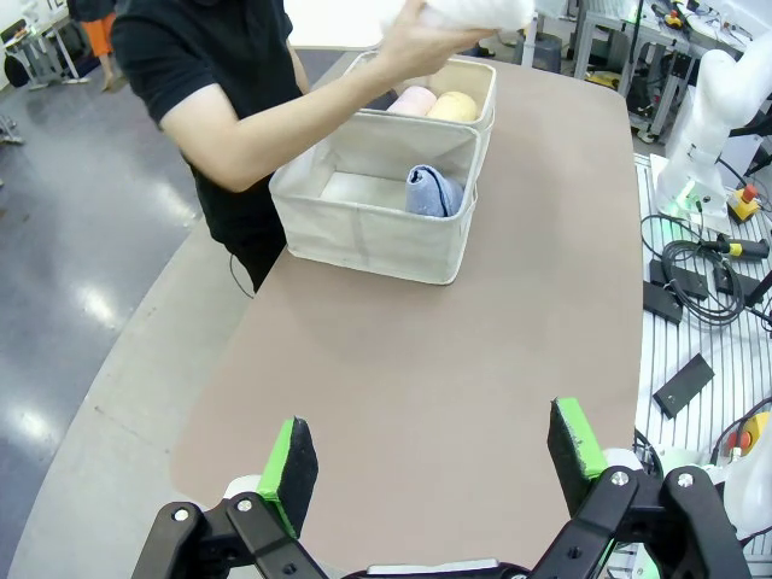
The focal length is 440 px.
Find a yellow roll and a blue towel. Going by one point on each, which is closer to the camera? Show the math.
Yellow roll: at (456, 107), depth ≈ 79.8 cm
Blue towel: at (436, 196), depth ≈ 55.7 cm
Depths: 55.7 < 79.8
Answer: blue towel
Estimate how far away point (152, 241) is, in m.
1.948
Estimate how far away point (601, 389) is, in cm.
55.5
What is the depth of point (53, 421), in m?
1.445
